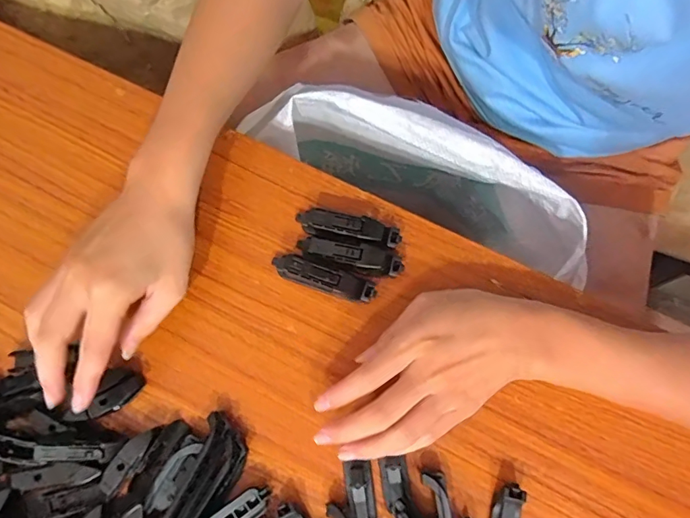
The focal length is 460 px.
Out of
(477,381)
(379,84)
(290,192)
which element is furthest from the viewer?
(379,84)

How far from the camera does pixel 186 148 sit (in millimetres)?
305

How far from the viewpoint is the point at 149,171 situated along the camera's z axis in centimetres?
30.0

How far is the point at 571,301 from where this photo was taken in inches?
12.69

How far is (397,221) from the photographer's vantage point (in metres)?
0.339

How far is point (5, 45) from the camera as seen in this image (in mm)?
386

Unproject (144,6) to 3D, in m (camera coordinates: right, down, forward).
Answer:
(-0.190, -0.238, 0.444)

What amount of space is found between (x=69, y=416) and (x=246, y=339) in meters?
0.125

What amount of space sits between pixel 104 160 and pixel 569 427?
1.282 ft

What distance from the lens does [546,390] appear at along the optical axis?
0.307 metres

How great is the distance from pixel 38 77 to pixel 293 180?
0.230 m

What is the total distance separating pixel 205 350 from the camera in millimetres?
328

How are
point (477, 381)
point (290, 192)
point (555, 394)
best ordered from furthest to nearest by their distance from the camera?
point (290, 192) → point (555, 394) → point (477, 381)

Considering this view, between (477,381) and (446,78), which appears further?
(446,78)

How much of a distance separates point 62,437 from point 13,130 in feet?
0.799

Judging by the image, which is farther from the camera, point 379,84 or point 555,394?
point 379,84

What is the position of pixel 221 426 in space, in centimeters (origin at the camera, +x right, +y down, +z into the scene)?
(-8.1, 11.0, 30.1)

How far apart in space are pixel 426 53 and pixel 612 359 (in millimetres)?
429

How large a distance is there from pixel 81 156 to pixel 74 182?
0.023m

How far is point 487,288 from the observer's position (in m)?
0.329

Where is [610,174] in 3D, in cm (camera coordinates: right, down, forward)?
(28.6, -9.0, 49.9)

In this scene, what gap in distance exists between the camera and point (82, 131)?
36.8 centimetres

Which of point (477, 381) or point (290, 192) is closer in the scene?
point (477, 381)
